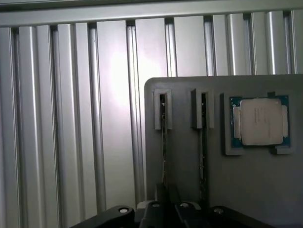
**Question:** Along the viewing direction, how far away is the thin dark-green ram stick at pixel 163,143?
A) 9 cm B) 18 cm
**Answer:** B

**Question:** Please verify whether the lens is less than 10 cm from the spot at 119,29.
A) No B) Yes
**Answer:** A

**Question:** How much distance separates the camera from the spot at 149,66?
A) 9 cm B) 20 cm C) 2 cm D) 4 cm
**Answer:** B

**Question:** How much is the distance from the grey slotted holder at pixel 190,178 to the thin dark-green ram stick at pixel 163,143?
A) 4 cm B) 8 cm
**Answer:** A

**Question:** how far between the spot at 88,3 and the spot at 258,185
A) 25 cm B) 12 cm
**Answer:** A

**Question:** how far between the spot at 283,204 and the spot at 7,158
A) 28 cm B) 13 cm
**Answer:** A

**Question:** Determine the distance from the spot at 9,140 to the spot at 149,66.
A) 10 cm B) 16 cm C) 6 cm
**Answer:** B

